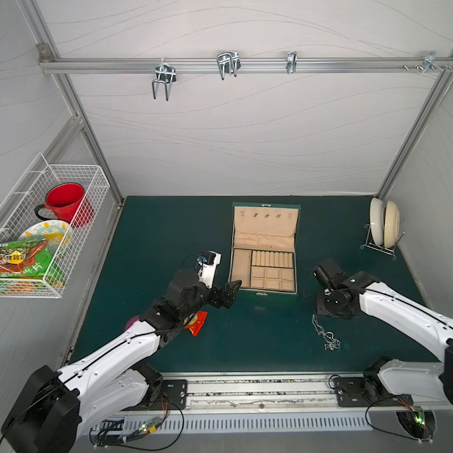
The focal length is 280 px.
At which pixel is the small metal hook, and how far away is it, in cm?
(291, 62), 80.5 cm
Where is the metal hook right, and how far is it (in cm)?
(429, 59), 78.0 cm
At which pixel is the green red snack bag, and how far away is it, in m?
(28, 258), 0.550 m
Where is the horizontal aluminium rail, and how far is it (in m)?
(234, 65), 0.754 m
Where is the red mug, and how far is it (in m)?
(66, 201), 0.671 m
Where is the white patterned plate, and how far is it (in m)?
(56, 233), 0.685 m
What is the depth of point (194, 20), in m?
0.76
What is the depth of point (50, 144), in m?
0.82
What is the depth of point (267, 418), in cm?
72.2
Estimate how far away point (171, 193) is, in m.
1.25
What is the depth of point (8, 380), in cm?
66.6
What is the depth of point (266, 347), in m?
0.83
